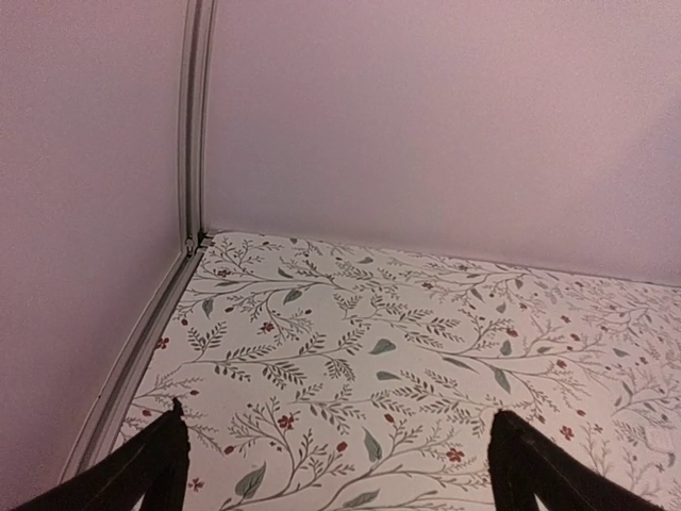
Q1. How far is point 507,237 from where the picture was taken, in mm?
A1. 562 mm

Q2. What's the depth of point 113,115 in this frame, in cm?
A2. 26.9 cm

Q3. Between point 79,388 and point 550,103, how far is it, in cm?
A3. 67.5 cm

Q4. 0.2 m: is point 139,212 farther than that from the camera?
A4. Yes

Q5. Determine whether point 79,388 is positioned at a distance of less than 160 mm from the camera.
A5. No

